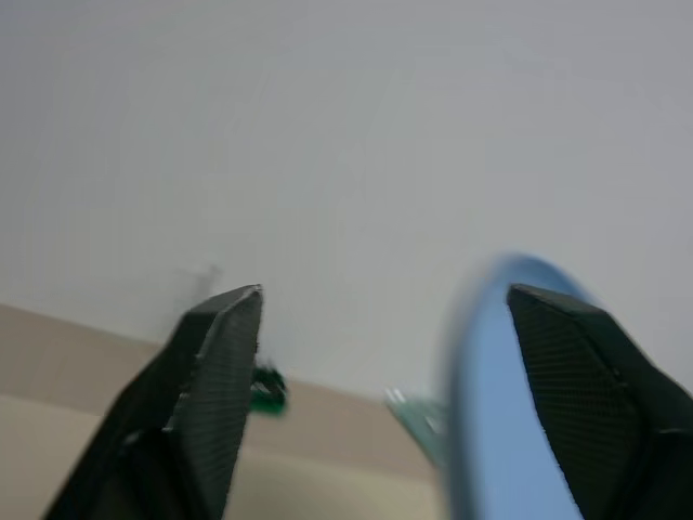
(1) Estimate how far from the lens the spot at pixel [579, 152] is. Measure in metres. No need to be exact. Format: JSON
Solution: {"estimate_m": 0.80}
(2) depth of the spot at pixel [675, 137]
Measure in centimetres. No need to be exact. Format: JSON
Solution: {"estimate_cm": 82}
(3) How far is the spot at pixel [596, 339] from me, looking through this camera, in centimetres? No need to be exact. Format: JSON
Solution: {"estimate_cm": 7}
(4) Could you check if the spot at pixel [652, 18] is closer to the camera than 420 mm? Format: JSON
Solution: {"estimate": false}
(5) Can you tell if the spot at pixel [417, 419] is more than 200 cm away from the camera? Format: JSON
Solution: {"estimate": false}
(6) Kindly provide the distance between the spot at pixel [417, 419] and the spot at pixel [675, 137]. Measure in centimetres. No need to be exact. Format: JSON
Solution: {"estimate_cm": 74}
